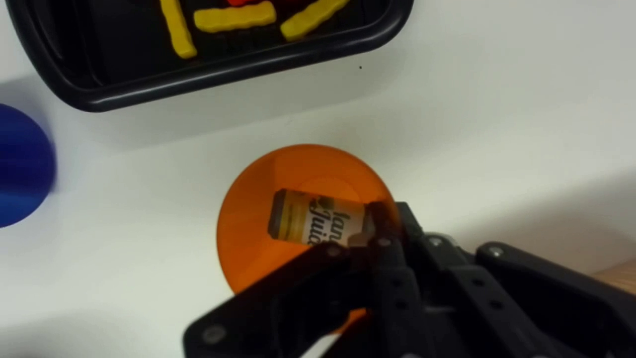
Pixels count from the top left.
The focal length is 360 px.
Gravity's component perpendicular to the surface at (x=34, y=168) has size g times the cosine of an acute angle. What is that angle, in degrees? 10
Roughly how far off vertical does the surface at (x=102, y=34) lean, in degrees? 89
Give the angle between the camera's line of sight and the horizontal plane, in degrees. 83
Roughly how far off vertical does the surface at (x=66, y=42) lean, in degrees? 22
